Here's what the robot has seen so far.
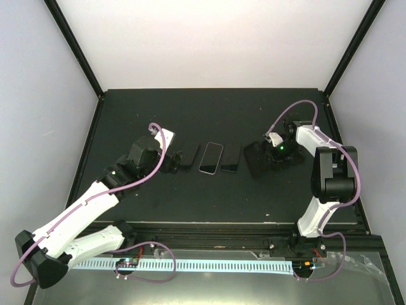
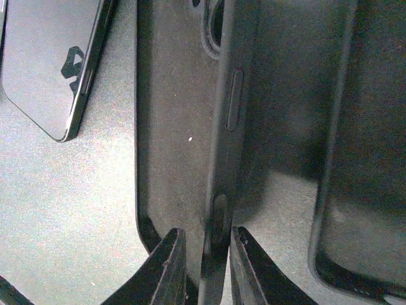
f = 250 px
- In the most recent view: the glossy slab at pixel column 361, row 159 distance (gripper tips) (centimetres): 7.2
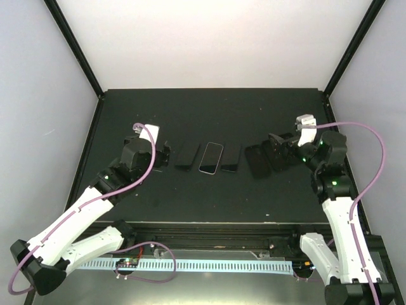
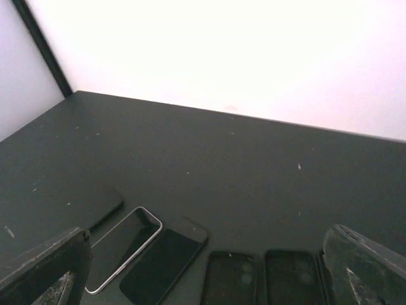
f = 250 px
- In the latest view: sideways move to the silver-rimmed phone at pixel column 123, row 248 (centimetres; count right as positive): -13.2
